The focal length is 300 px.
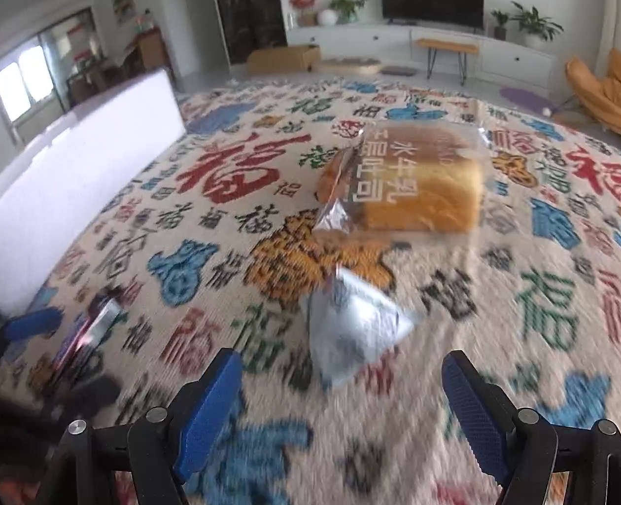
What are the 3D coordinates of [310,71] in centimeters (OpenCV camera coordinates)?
(-3.7, -158.5, 233.1)

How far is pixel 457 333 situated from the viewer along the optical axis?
0.434 feet

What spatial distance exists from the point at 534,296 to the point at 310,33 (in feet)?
9.89

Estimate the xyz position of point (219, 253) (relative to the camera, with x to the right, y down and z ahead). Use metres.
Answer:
(-0.061, 0.000, 0.198)

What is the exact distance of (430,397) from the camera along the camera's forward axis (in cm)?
11.5

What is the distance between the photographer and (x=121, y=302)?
18.3cm

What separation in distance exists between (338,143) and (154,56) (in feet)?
14.14

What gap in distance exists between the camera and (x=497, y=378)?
113 mm

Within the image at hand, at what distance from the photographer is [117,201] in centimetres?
28.2

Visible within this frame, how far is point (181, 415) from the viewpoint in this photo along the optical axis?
2.67 inches

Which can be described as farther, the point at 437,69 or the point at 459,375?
the point at 437,69

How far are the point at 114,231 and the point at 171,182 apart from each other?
0.07m

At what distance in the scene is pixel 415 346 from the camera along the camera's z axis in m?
0.13

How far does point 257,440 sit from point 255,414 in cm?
1.2

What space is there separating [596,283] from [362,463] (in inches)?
7.11

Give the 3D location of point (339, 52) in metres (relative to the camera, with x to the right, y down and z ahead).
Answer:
(0.215, -1.825, 2.335)

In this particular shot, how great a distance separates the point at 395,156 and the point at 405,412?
134 millimetres

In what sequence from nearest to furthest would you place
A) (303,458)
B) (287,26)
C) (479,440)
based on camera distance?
(479,440) → (303,458) → (287,26)

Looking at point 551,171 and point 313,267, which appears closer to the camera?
point 313,267

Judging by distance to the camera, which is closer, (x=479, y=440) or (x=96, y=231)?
(x=479, y=440)

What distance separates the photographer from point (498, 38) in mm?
1679

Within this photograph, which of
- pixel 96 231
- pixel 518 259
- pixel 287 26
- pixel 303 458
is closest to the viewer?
pixel 303 458

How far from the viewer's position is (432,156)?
16.0cm
